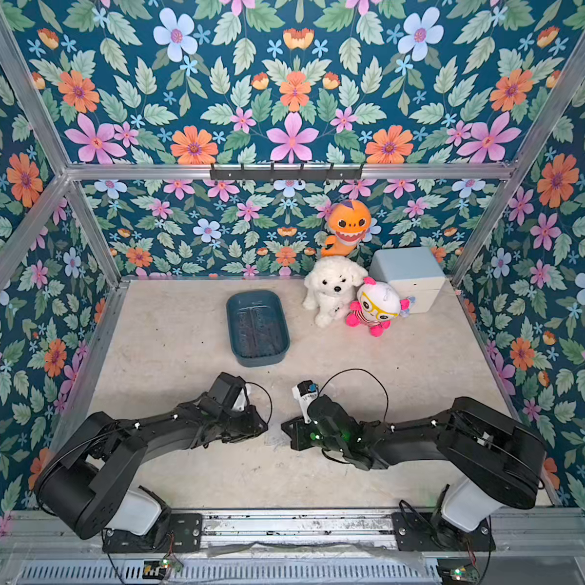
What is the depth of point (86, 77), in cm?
79.7
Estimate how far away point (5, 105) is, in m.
0.765
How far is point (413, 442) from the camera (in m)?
0.556
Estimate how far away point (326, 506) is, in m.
0.795
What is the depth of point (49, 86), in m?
0.806
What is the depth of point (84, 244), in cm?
109.0
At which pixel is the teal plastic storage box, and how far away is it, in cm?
(257, 321), 111.9 cm
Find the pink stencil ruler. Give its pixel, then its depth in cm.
(252, 324), 109.4 cm
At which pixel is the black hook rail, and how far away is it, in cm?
(297, 172), 93.0 cm
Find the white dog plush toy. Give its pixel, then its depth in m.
(331, 282), 0.981 m
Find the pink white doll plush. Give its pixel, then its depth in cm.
(378, 303), 96.5 cm
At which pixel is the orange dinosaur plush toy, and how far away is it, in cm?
(349, 222), 98.3 cm
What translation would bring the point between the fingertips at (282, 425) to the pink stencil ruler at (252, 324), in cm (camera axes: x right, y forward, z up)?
-8.5, 20.6, 24.2
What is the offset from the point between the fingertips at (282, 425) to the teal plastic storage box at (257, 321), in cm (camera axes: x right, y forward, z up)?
-6.9, 23.1, 25.2
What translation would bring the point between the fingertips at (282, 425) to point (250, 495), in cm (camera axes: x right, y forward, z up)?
-7.8, -8.1, -13.0
